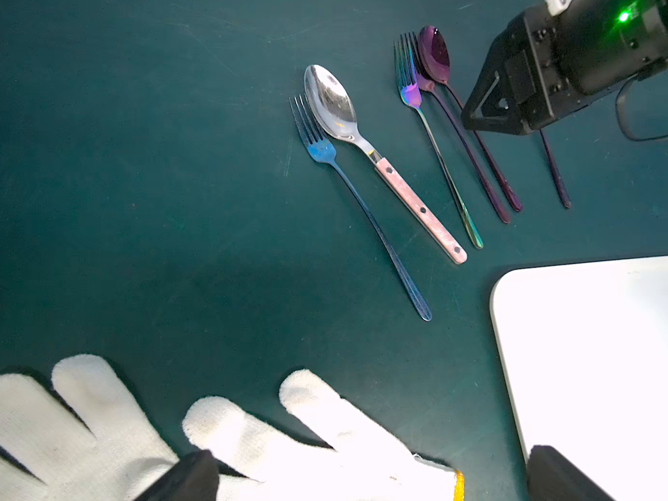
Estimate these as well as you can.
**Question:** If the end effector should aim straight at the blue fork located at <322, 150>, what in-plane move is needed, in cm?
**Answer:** 4.5 centimeters left and 4.3 centimeters up should do it.

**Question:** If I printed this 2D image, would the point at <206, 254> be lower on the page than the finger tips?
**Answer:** No.

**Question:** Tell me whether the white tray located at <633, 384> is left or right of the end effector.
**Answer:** Right, as far as I can tell.

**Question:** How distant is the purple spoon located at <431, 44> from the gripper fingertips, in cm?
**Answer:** Roughly 36.7 centimeters.

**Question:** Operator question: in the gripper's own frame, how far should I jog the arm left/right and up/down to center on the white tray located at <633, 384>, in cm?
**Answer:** The in-plane displacement from the gripper axis to the white tray located at <633, 384> amounts to 25.1 centimeters right and 14.9 centimeters down.

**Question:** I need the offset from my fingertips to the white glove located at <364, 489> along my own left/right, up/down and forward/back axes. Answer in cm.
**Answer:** Travel 0.6 centimeters left, 13.7 centimeters down and 6.8 centimeters forward.

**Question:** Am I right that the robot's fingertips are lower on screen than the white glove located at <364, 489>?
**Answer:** No.

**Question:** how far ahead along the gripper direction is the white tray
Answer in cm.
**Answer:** The white tray: 16.5 centimeters.

